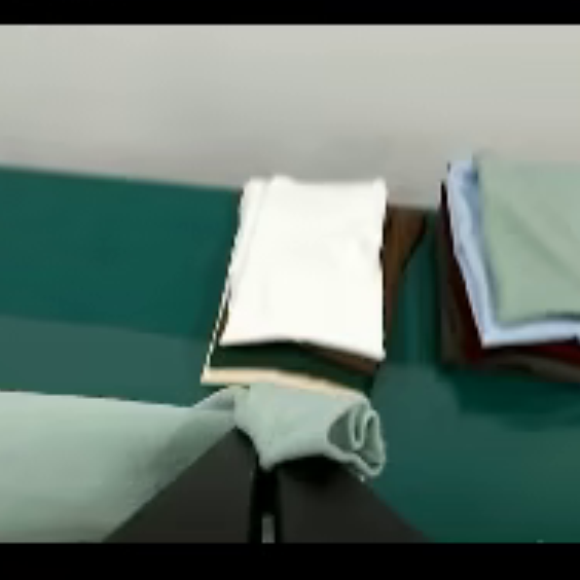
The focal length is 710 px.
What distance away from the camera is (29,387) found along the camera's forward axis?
72.1 cm

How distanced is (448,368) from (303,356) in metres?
0.167

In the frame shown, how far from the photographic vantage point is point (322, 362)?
76.6cm

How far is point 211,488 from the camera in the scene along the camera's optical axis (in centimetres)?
12.0

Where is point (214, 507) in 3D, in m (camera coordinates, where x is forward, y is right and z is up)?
(0.113, -0.012, -0.036)

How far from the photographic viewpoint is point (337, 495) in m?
0.119

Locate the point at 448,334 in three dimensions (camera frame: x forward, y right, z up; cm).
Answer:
(82.4, 18.0, -5.2)

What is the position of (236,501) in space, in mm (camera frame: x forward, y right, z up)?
(117, -9, -36)

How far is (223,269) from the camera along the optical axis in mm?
852

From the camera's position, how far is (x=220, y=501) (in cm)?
11.6

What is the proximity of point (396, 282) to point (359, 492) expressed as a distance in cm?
76.3

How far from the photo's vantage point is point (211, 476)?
0.412ft

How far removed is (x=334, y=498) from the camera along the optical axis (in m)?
0.117

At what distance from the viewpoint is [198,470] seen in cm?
12.8
